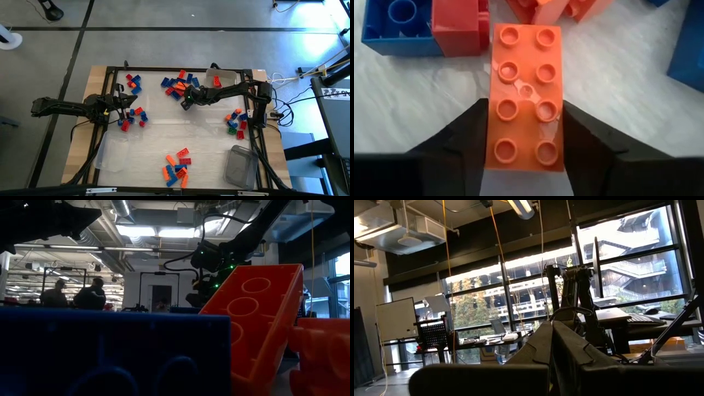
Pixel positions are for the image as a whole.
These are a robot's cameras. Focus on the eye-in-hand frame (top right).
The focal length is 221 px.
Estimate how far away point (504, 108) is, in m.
0.092
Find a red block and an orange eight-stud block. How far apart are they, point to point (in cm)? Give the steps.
Red block: pixel (459, 1), depth ≈ 8.9 cm
Orange eight-stud block: pixel (525, 98), depth ≈ 9.3 cm
Difference across the image ≈ 4.8 cm
Depth difference = 9.3 − 8.9 = 0.4 cm
Total distance = √(difference across the image² + depth difference²) = √(4.8² + 0.4²) = 4.8 cm
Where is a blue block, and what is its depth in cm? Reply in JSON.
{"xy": [399, 5], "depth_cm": 10.0}
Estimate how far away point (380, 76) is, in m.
0.115
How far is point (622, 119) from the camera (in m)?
0.114
